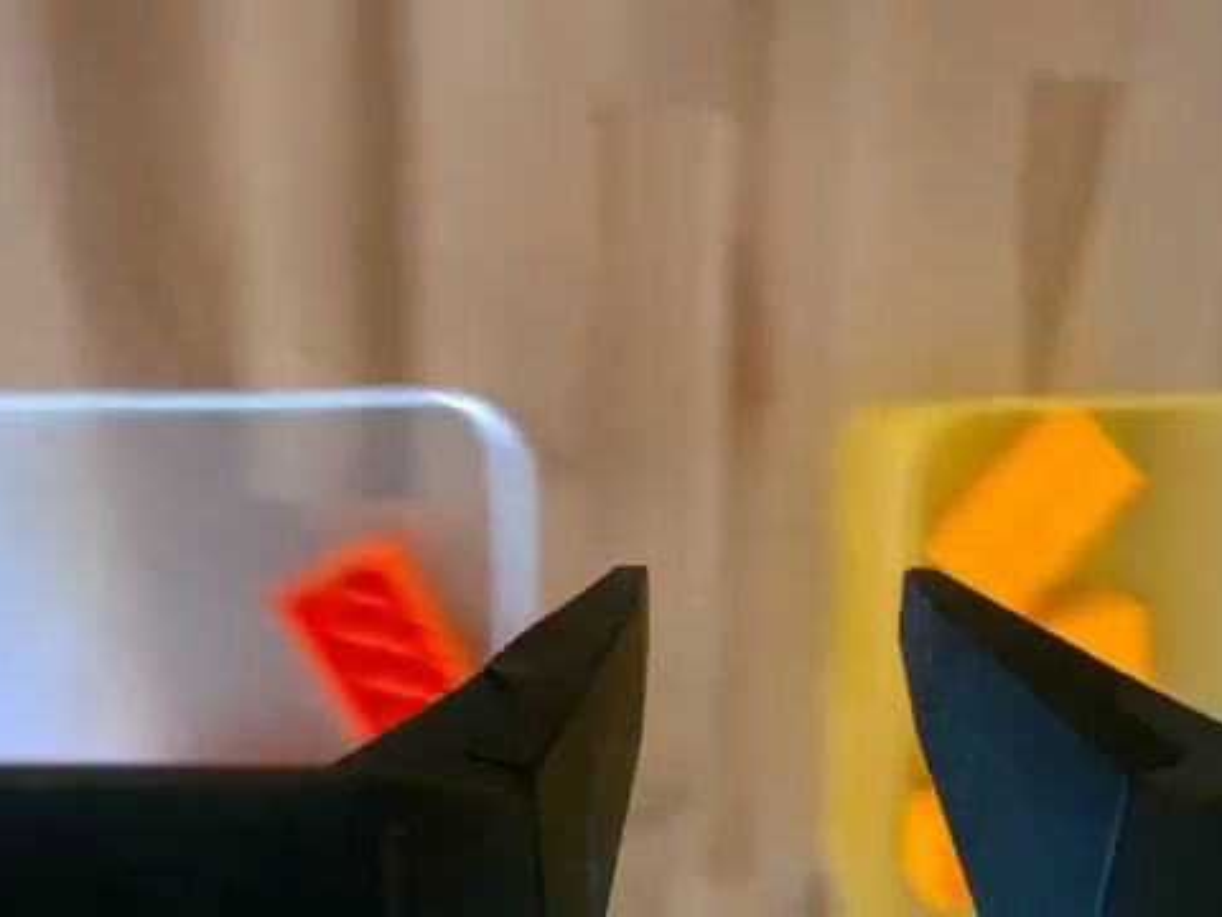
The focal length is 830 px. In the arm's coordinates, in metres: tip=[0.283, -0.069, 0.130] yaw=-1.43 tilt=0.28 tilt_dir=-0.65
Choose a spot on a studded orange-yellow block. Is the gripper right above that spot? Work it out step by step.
Studded orange-yellow block: pixel (1050, 495)
Going straight down, the gripper lands at: (651, 456)
Error right in the image ≈ 0.124 m
Error up in the image ≈ -0.014 m
Image right, in the arm's axes = (cos(yaw), sin(yaw)) = (cos(-1.43), sin(-1.43)) = (0.140, -0.990)
Image up, in the arm's axes = (-sin(yaw), cos(yaw)) = (0.990, 0.140)
Move = error right · image right + error up · image up = 0.124 · (0.140, -0.990) + (-0.014) · (0.990, 0.140) = (0.003, -0.125) m
Goal = tip + move = (0.283, -0.069) + (0.003, -0.125) = (0.286, -0.194) m
Length of the move = √(0.003² + (-0.125)²) = 0.125 m
Lined up (within 0.02 m)? 0.125 ≥ 0.02, so no
